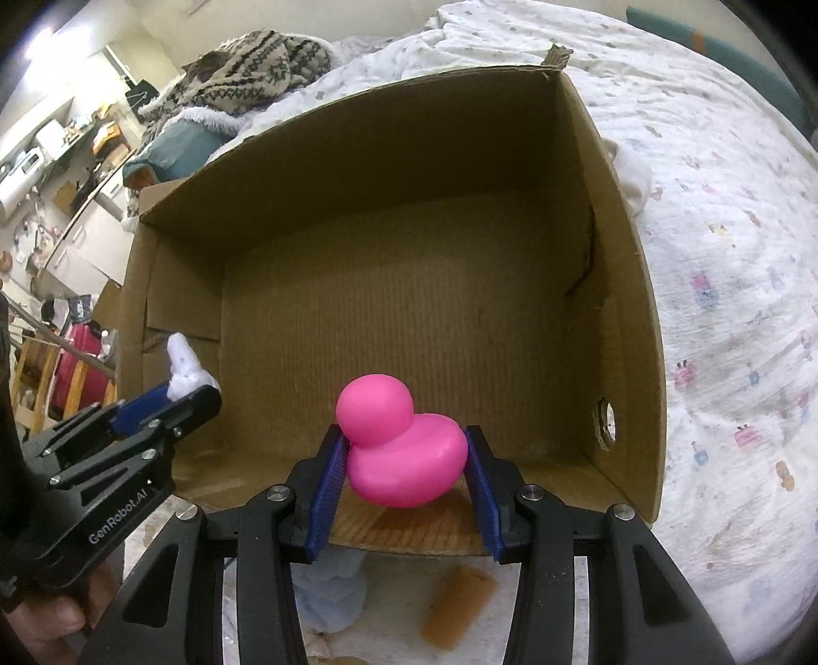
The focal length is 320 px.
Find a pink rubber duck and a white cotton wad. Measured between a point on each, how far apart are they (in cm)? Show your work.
Pink rubber duck: at (407, 458), depth ≈ 9.3 cm
White cotton wad: at (188, 375), depth ≈ 14.7 cm
Gap in the image plane ≈ 12.5 cm
Depth gap = 14.7 - 9.3 = 5.4 cm
Distance = sqrt(gap in the image plane^2 + depth gap^2) = sqrt(12.5^2 + 5.4^2) = 13.6 cm
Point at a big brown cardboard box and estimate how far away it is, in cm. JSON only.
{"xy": [441, 234], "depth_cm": 19.5}
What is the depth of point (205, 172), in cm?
13.4
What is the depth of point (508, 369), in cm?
17.5
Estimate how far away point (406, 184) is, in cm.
18.0
